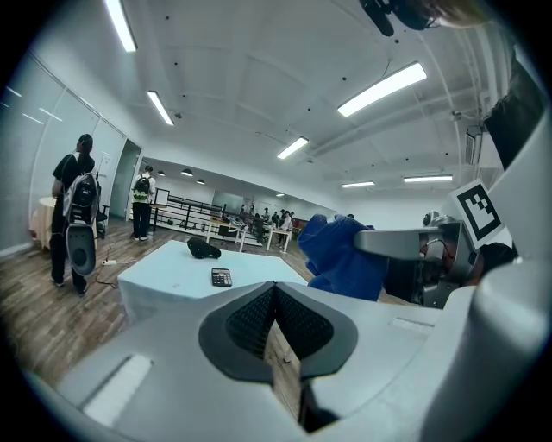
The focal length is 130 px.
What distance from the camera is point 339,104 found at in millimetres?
1928

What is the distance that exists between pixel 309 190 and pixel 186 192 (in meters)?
6.573

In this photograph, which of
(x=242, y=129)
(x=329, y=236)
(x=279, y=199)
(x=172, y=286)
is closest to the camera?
(x=329, y=236)

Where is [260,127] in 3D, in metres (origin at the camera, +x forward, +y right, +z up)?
(3.443, -0.447, 2.742)

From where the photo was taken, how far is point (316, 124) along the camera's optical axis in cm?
277.6

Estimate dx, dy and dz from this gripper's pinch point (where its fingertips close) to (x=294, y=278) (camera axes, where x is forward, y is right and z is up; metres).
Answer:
(0.924, 0.157, -0.452)

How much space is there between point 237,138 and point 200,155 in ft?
4.649

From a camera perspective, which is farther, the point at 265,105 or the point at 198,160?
the point at 198,160

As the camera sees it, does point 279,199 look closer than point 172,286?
No

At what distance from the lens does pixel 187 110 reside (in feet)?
9.121

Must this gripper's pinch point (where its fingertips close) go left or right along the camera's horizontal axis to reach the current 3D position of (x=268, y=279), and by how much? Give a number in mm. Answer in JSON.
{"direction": "left", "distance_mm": 55}

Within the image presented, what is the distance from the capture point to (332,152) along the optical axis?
3.579m

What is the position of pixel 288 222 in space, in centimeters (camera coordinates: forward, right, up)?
(518.5, 54.1, -15.2)

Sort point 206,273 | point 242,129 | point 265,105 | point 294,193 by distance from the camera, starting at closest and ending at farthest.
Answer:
point 206,273 → point 265,105 → point 242,129 → point 294,193

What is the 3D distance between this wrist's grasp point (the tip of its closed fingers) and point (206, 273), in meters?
0.845

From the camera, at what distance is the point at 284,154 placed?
122.78 inches

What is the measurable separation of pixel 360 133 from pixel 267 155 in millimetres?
3175

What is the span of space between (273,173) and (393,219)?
489.1cm

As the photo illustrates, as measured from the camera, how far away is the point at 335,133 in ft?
9.244

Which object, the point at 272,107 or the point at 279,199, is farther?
the point at 279,199

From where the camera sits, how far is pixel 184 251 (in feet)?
3.122

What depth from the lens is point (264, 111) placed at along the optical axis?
2.789m

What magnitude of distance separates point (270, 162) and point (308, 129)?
197.8 cm

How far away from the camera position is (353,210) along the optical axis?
213.98 inches

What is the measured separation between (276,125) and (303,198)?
9.744 ft

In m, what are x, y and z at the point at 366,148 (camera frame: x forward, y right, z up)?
(2.790, 2.439, 1.870)

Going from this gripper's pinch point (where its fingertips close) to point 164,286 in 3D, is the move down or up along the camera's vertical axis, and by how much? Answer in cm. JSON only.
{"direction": "down", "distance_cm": 28.1}
